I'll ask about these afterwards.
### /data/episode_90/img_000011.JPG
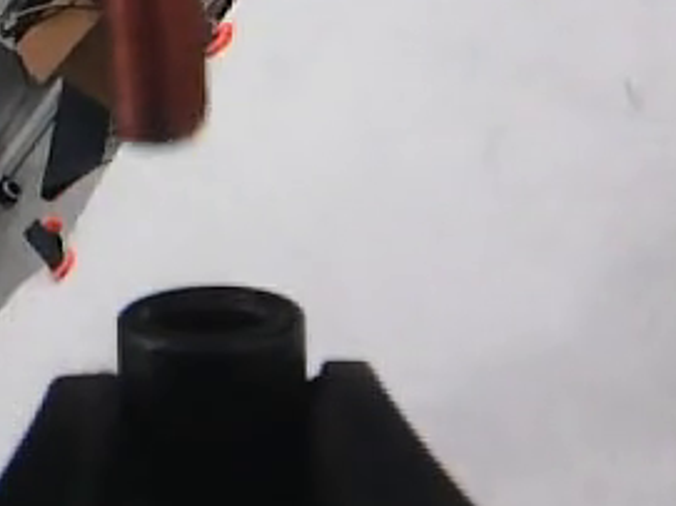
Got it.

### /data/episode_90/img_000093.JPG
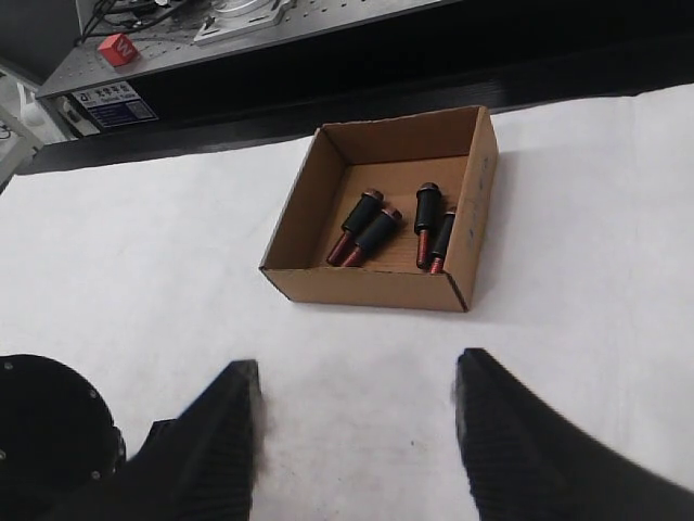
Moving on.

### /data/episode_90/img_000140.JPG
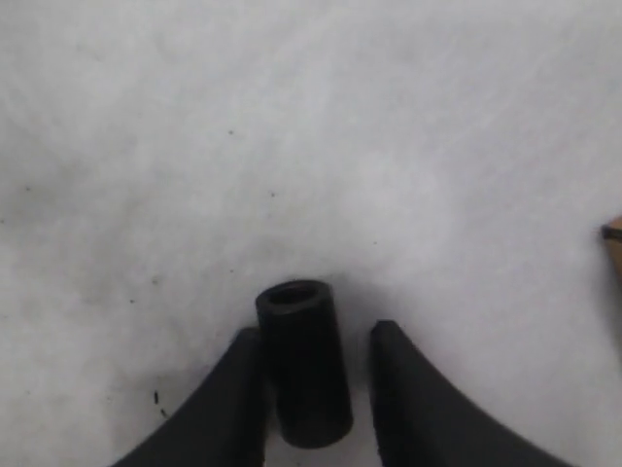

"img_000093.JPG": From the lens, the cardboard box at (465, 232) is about 13.9 in away.
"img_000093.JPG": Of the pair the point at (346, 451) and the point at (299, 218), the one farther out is the point at (299, 218).
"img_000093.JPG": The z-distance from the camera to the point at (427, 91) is 20.5 in.
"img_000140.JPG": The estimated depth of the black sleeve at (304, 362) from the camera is 3.9 in.
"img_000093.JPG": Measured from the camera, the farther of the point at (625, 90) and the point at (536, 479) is the point at (625, 90).
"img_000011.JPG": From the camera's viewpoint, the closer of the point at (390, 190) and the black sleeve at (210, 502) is the black sleeve at (210, 502).
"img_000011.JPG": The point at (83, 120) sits 104.9 in from the camera.
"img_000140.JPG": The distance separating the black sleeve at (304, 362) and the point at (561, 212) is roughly 2.7 in.
